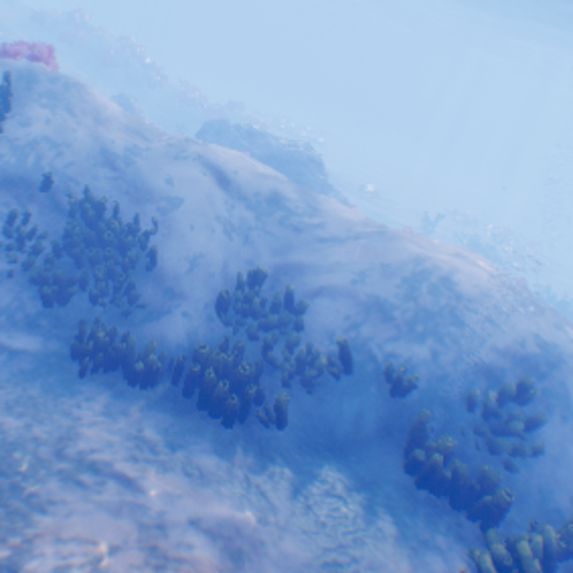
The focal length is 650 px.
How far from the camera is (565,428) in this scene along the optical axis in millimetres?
10031

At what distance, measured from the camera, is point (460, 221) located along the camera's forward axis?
124 feet

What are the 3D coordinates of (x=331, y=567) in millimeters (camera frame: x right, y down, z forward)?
(354, 2569, 6918)

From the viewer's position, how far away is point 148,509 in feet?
22.0

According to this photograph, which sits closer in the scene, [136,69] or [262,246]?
[262,246]

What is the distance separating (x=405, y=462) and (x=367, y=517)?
1053 mm

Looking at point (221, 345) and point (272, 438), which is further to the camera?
point (221, 345)

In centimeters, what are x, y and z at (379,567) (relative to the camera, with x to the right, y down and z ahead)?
(84, 266, 724)

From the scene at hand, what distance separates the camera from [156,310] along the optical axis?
10.3 m

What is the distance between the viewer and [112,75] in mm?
31634

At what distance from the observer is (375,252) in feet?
37.0

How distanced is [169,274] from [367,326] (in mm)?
3228

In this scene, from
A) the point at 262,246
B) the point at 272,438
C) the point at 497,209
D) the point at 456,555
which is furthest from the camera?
the point at 497,209

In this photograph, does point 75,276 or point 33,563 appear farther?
point 75,276

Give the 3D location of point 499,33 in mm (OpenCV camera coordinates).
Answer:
(16740, -20349, 51024)

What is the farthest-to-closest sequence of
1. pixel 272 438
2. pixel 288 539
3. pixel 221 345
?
pixel 221 345 > pixel 272 438 > pixel 288 539

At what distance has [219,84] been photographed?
60.2 meters

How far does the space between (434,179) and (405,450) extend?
49.4 metres

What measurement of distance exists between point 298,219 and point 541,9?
31.6 metres

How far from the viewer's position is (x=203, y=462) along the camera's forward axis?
784 centimetres

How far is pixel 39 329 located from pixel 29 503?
3.75 meters

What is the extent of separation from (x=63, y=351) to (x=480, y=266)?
702 cm

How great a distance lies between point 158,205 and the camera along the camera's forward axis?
11.2 m
